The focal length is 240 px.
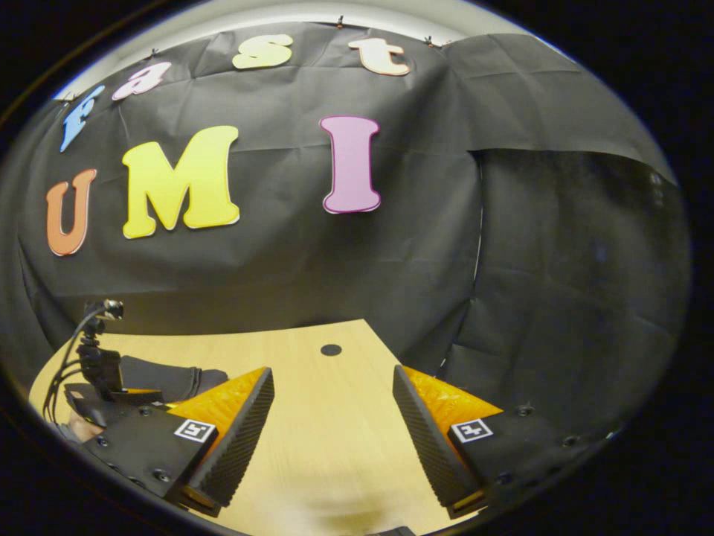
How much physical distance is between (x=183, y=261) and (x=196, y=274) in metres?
0.06

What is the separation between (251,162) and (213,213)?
0.641ft

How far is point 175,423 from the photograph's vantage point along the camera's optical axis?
5.0 centimetres

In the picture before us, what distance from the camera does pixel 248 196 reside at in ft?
1.94

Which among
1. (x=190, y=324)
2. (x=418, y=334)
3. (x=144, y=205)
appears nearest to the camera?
(x=144, y=205)

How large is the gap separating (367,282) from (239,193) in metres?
0.49

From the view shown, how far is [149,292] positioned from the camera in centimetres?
55.0

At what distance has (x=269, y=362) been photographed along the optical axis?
56.6 cm

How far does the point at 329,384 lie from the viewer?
49.3 centimetres

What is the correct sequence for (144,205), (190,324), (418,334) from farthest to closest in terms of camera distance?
(418,334) > (190,324) > (144,205)

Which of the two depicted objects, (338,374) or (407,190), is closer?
(338,374)

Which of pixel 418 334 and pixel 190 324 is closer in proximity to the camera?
pixel 190 324

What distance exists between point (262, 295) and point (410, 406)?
2.132ft

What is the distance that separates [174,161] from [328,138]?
18.62 inches

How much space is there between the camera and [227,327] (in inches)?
26.16

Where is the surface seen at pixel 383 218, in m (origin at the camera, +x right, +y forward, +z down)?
(0.080, 0.697, -0.166)

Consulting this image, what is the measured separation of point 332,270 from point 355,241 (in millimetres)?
118

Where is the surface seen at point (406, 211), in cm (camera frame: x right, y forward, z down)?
(15.3, 70.5, -19.6)

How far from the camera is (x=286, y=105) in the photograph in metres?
0.56

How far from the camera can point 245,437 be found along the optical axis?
0.223 ft

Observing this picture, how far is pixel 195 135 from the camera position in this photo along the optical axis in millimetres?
497

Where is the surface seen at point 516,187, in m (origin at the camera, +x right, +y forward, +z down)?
(0.490, 0.576, -0.274)
